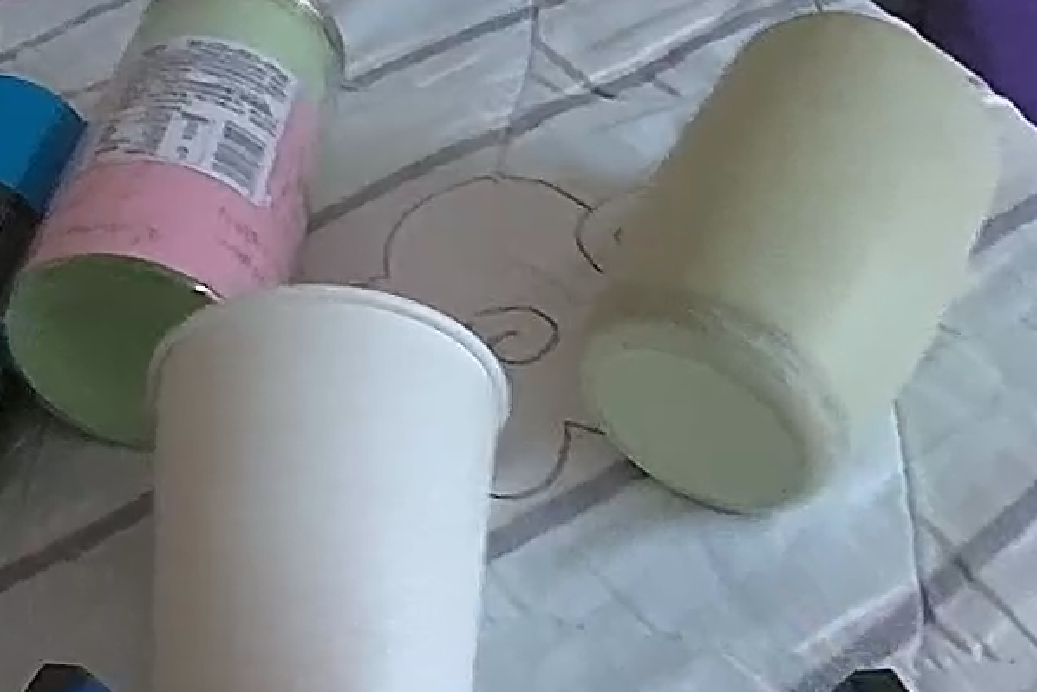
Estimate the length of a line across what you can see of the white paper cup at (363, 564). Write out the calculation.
Actual size: about 5.8 cm
Opposite edges: (155, 564), (482, 564)
Size in the image = 482 - 155 = 327 px
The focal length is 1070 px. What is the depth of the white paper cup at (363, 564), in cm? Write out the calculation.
Distance = focal length * actual size / size in the image = 1070 * 5.8 / 327 = 19.0 cm
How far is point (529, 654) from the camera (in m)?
0.22
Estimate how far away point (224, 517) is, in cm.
17.8
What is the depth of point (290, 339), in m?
0.19
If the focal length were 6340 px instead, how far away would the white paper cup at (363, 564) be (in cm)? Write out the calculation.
Distance = focal length * actual size / size in the image = 6340 * 5.8 / 327 = 112.5 cm
